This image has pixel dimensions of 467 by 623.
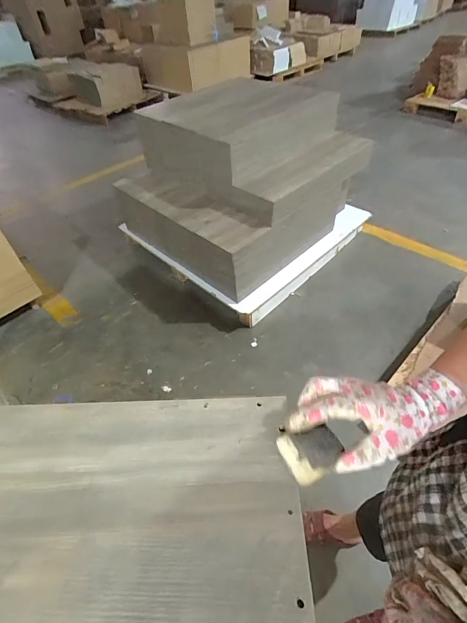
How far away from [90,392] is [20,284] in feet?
1.96

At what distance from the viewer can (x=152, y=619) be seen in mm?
260

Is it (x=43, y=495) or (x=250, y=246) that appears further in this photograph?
(x=250, y=246)

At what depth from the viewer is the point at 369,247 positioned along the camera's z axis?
1.83 meters

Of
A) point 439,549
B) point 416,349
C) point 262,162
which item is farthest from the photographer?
point 262,162

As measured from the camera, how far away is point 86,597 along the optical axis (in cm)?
27.1

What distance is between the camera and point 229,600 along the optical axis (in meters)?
0.27

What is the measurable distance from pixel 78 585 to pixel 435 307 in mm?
1623

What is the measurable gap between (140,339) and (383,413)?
1.35m

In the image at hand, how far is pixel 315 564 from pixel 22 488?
3.157 ft

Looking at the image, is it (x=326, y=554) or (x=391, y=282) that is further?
(x=391, y=282)

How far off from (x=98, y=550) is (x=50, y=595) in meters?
0.04

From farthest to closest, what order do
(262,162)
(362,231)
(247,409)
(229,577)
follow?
(362,231), (262,162), (247,409), (229,577)

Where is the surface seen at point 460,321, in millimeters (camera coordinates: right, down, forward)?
(899, 41, 1290)

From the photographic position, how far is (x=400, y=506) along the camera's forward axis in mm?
535

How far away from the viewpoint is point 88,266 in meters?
2.04

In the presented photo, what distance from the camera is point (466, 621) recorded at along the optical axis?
33.8 cm

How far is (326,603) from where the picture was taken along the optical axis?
35.23 inches

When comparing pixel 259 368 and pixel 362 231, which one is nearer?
pixel 259 368

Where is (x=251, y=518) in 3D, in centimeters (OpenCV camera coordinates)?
(1.7, 19.5, 30.6)

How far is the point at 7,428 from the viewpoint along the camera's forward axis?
373 mm

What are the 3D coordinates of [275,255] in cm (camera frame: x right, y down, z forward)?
(19.0, -25.5, 148.8)

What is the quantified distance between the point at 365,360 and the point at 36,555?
1.35 metres
